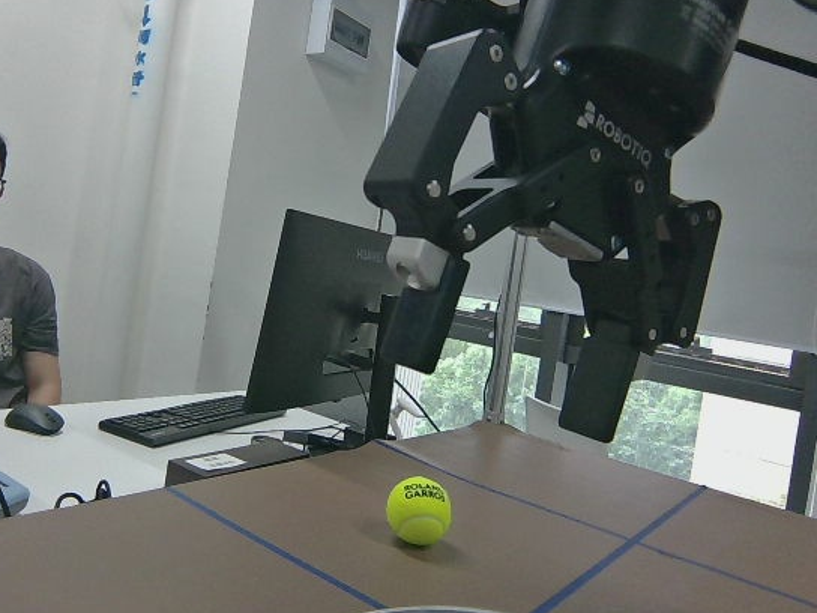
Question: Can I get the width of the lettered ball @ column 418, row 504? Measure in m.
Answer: 0.067 m

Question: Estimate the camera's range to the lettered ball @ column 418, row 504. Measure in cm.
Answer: 71.7 cm

